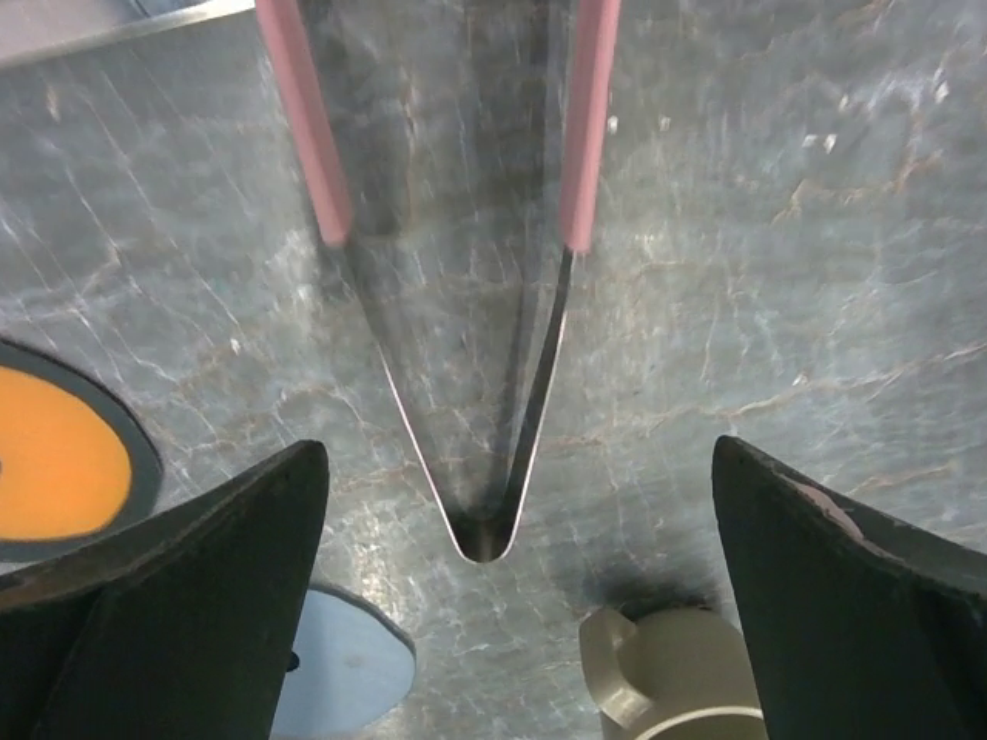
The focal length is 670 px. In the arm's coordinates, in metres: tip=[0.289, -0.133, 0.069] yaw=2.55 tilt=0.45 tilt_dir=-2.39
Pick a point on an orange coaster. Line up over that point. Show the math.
Orange coaster: at (8, 455)
Where the gripper would land: (498, 352)
Offset right in the image ≈ -0.149 m
Offset up in the image ≈ -0.026 m
Image right, in the arm's axes = (cos(yaw), sin(yaw)) = (cos(2.55), sin(2.55)) = (-0.830, 0.558)
Image up, in the arm's axes = (-sin(yaw), cos(yaw)) = (-0.558, -0.830)
Move = offset right × image right + offset up × image up = -0.149 × (-0.830, 0.558) + (-0.026) × (-0.558, -0.830) = (0.138, -0.062) m
Goal = tip + move = (0.289, -0.133) + (0.138, -0.062) = (0.427, -0.195) m
Distance to move = √(0.138² + (-0.062)²) = 0.151 m
Lined up before moving (within 0.02 m)? 0.151 ≥ 0.02, so no
